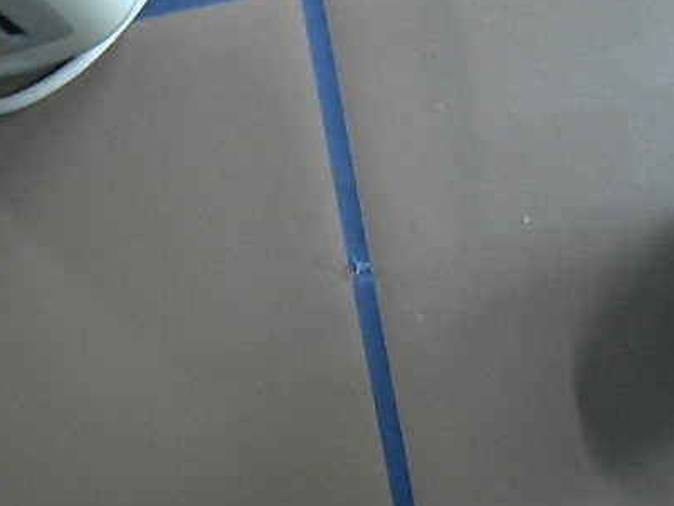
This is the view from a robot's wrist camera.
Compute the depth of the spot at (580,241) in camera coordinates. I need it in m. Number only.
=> 0.36
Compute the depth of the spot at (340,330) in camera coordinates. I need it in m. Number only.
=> 0.36
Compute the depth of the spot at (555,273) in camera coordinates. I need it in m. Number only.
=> 0.36
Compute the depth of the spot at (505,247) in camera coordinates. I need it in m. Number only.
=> 0.36
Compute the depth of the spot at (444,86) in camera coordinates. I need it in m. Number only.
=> 0.36
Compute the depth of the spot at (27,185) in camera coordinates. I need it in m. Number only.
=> 0.35
